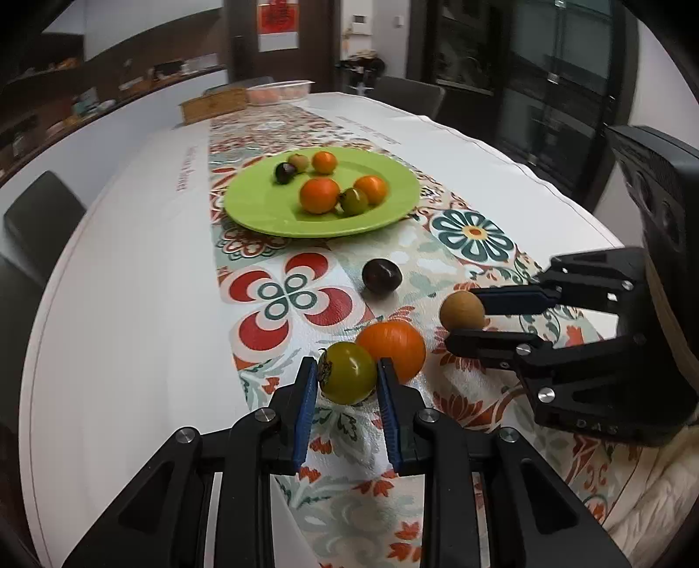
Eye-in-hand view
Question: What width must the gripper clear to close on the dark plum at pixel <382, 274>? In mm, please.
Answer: 28 mm

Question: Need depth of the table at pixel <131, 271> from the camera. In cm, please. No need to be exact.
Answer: 22 cm

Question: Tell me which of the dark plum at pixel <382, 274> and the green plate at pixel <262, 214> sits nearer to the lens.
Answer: the dark plum

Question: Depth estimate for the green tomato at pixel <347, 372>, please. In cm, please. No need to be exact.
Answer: 11 cm

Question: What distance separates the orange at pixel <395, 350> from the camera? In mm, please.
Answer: 133 mm

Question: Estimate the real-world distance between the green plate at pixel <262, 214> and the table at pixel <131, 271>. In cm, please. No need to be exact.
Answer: 16 cm

